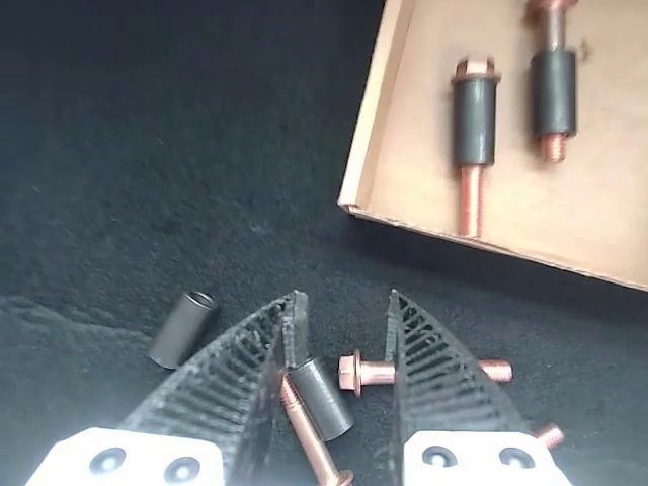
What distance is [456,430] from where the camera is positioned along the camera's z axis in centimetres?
8.3

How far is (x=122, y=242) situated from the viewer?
0.232 m

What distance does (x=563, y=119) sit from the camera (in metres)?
0.192

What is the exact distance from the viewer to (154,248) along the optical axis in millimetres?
230

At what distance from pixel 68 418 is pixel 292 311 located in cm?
17.7

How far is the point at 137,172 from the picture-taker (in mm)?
233

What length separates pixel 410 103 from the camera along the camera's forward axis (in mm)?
211

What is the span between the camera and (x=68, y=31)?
0.241 metres

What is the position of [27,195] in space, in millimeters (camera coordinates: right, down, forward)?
(-152, -21, 239)

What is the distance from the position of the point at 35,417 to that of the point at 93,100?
16.4 centimetres

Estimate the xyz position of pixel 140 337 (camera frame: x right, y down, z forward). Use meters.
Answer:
(-0.089, 0.050, 0.228)

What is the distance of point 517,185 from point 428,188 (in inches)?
1.54

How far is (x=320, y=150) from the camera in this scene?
0.223 metres

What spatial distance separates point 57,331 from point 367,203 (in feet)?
0.554
